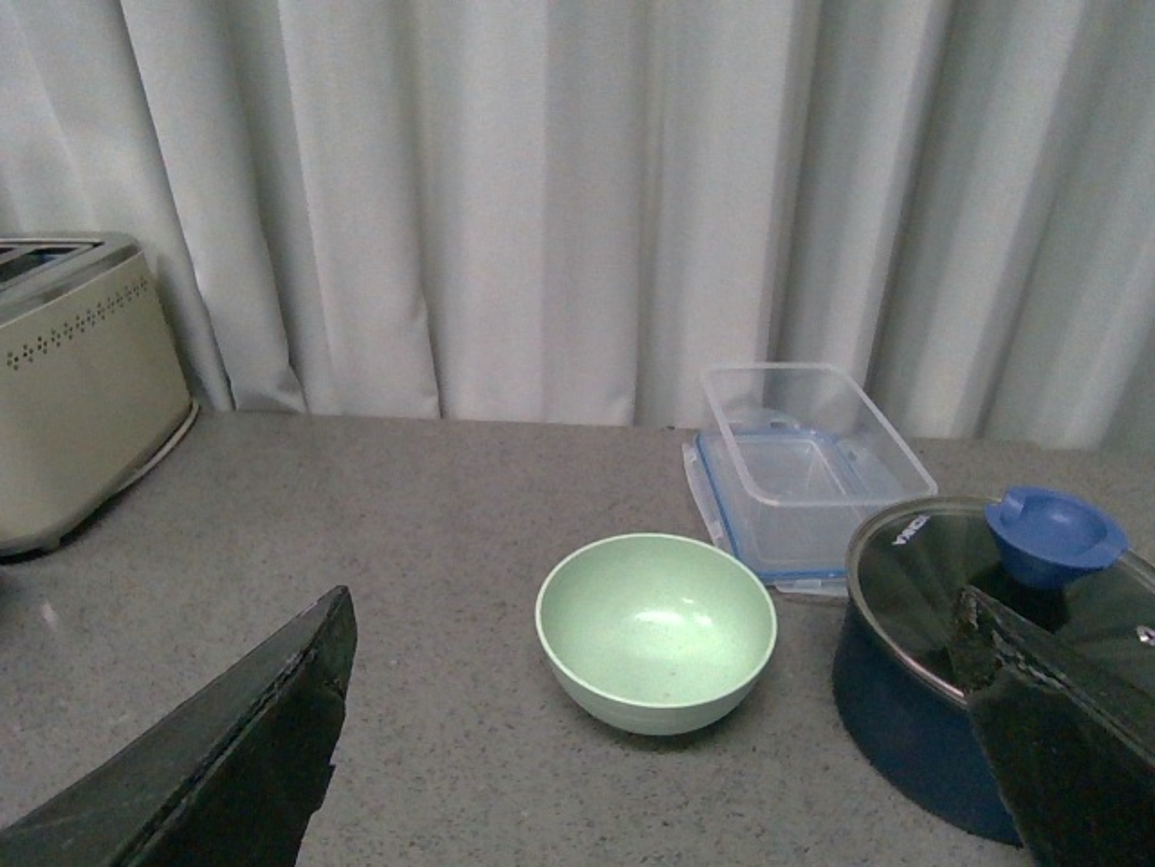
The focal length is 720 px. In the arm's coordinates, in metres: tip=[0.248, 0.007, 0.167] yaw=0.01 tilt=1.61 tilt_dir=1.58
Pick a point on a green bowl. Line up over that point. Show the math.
Green bowl: at (656, 624)
Spot straight below the gripper: below the picture
Error right in the picture: about 0.034 m
Error up in the picture: about 0.274 m
Picture right, in the arm's axes = (cos(yaw), sin(yaw)) = (cos(0.01), sin(0.01)) = (1.000, 0.010)
Picture up, in the arm's axes = (-sin(yaw), cos(yaw)) = (-0.010, 1.000)
Move = error right * picture right + error up * picture up = 0.034 * (1.000, 0.010) + 0.274 * (-0.010, 1.000) = (0.031, 0.274) m
Goal = tip + move = (0.248, 0.007) + (0.031, 0.274) = (0.279, 0.281) m
Length of the move = sqrt(0.031^2 + 0.274^2) = 0.276 m
Already lined up (within 0.02 m)? 0.276 >= 0.02, so no
